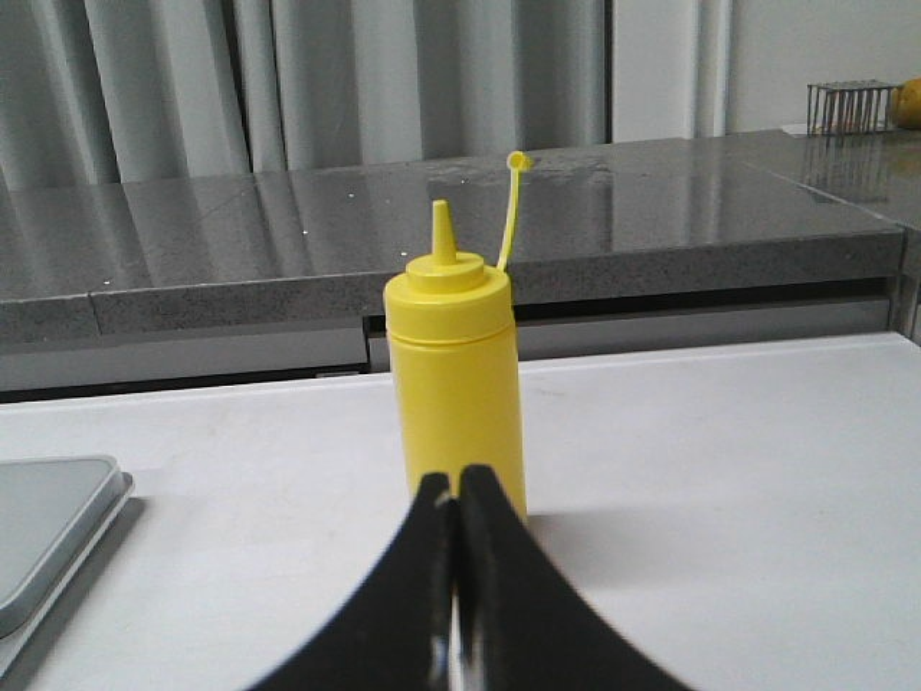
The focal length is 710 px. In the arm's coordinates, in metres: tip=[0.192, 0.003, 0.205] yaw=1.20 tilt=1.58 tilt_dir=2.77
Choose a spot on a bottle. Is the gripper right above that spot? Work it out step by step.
Bottle: pixel (449, 375)
Where the gripper would land: below the picture
Gap right in the picture ≈ -0.014 m
Gap up in the picture ≈ 0.195 m
Picture right, in the arm's axes = (cos(yaw), sin(yaw)) = (cos(1.20), sin(1.20)) = (0.362, 0.932)
Picture up, in the arm's axes = (-sin(yaw), cos(yaw)) = (-0.932, 0.362)
Move = gap right · picture right + gap up · picture up = -0.014 · (0.362, 0.932) + 0.195 · (-0.932, 0.362) = (-0.187, 0.058) m
New position = tip + move = (0.192, 0.003) + (-0.187, 0.058) = (0.005, 0.061) m
Distance to move = √((-0.187)² + 0.058²) = 0.196 m
Lined up (within 0.02 m)? 0.196 ≥ 0.02, so no
